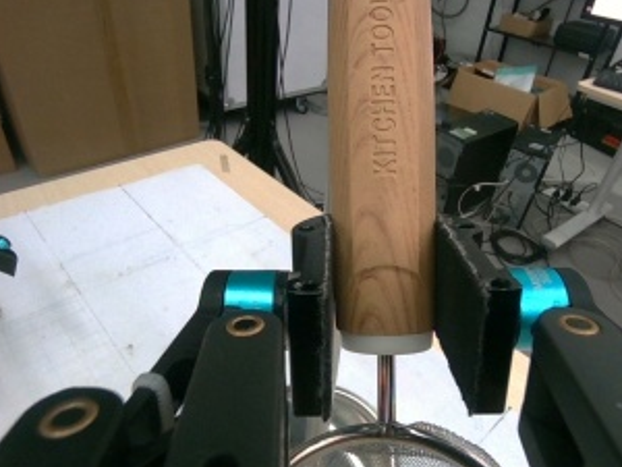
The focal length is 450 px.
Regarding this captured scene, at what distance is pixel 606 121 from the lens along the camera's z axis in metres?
2.397

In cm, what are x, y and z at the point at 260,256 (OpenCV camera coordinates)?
(-6.5, 3.0, 58.9)

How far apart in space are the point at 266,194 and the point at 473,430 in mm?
471

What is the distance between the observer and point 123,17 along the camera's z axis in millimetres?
1751

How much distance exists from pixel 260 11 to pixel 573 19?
2.288m

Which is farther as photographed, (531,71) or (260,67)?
(531,71)

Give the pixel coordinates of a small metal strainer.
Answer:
[394,461]

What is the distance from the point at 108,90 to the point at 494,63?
217.9 cm

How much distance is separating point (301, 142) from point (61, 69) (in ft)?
3.601

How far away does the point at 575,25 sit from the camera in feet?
8.296

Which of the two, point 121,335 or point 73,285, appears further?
point 73,285

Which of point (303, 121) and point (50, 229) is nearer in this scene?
point (50, 229)

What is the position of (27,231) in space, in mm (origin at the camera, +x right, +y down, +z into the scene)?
(-367, -3, 603)

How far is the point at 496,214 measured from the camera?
1758 mm

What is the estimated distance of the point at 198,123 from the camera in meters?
2.181

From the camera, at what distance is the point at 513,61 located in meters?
3.020

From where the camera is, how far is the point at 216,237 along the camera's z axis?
61.3 centimetres

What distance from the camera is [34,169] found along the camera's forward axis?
1.842 meters
